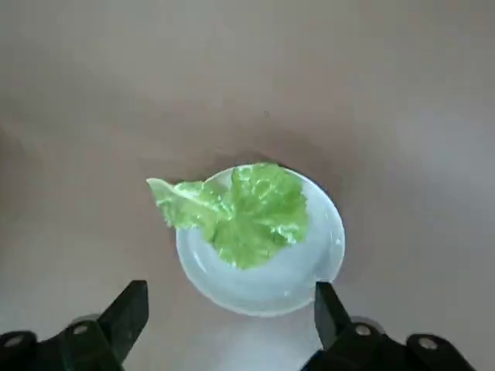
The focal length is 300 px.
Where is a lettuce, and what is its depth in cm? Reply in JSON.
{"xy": [250, 219], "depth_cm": 32.3}
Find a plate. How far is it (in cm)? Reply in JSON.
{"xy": [274, 289], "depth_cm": 35.4}
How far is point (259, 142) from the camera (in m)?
0.309
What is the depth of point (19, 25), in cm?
29.0
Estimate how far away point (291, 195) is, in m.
0.308
